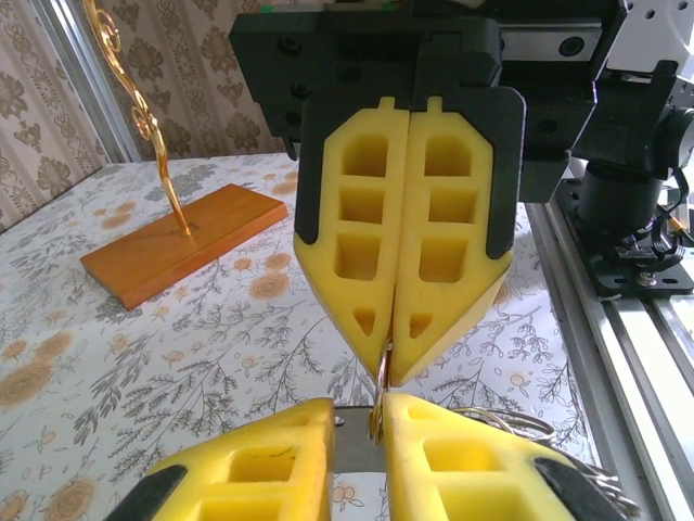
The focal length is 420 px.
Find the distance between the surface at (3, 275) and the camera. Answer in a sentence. From the look of it, the surface at (3, 275) is 50.1 centimeters from the camera.
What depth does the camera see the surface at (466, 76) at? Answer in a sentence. The camera sees the surface at (466, 76) at a depth of 9.8 centimeters.
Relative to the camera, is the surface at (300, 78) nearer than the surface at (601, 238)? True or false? true
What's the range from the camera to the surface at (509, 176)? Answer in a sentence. The surface at (509, 176) sits 9.4 centimeters from the camera.
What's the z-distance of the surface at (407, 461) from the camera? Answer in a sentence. The z-distance from the camera to the surface at (407, 461) is 6.4 centimeters.
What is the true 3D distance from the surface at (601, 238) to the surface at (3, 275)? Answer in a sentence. The surface at (3, 275) lies at a distance from the surface at (601, 238) of about 65.8 centimeters.
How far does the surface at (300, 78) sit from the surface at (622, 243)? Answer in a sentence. The 3D distance between the surface at (622, 243) and the surface at (300, 78) comes to 36.0 centimeters.
